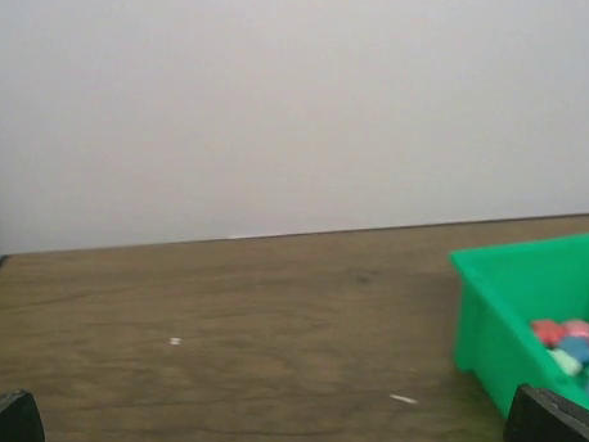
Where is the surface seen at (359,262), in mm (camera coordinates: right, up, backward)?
(63, -41, -493)

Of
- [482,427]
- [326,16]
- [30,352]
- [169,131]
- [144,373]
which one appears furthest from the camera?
[169,131]

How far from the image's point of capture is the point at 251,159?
540mm

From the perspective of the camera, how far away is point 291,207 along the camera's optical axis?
56.8 cm

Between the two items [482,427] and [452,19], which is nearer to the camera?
[482,427]

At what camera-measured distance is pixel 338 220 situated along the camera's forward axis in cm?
57.9

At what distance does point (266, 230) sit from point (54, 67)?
0.28 m

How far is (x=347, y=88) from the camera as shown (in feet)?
1.67

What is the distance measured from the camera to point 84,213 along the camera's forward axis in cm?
56.1

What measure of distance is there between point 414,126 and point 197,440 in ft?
1.22

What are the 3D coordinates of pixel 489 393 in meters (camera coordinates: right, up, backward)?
(0.130, -0.116, -0.338)

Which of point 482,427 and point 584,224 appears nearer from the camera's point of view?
point 482,427

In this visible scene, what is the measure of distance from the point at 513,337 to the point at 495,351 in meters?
0.04

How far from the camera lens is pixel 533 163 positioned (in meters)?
0.56

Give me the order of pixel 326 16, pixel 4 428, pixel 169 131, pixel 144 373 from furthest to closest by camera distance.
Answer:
1. pixel 169 131
2. pixel 326 16
3. pixel 144 373
4. pixel 4 428

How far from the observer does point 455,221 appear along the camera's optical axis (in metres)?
0.58

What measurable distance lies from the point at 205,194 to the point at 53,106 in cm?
17.9

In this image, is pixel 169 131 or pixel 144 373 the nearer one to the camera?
pixel 144 373

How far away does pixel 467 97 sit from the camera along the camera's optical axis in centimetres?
51.9

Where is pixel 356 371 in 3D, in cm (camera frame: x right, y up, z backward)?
(4.5, -11.0, -36.4)

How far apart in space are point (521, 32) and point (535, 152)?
127 mm

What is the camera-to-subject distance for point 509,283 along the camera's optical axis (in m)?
0.36

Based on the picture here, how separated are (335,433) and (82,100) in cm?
39.9
